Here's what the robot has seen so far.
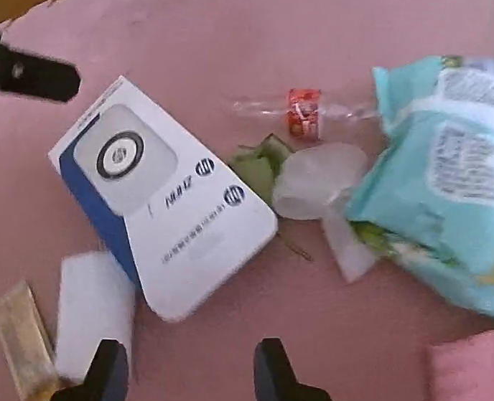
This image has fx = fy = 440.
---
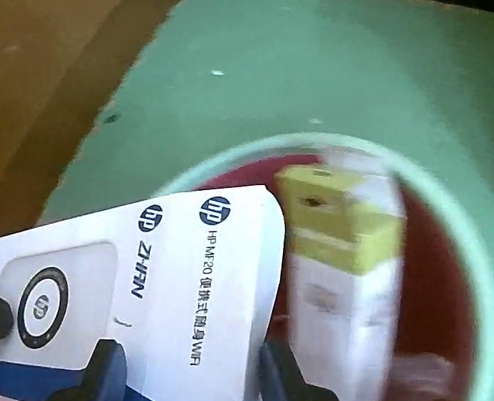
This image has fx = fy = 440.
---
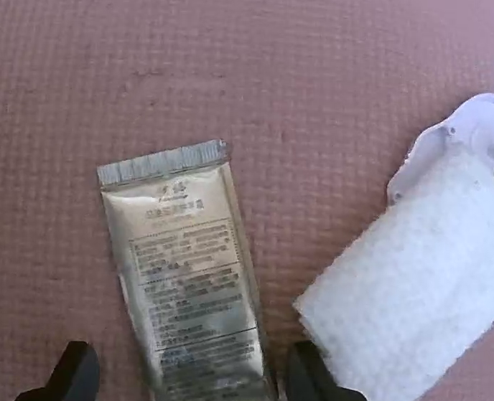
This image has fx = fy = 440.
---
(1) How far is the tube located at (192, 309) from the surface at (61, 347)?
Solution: 0.037 m
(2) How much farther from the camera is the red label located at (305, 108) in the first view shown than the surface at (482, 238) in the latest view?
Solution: 0.158 m
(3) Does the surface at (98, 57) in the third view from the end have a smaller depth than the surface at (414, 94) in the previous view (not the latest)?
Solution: yes
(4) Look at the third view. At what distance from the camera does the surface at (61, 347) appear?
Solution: 0.104 m
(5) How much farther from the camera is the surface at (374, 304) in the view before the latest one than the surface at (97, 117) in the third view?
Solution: 0.095 m
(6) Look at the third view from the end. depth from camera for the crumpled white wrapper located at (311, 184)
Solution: 0.236 m
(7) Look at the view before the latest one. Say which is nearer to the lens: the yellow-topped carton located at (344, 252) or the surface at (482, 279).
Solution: the surface at (482, 279)
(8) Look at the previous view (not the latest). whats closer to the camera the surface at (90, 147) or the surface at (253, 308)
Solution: the surface at (253, 308)
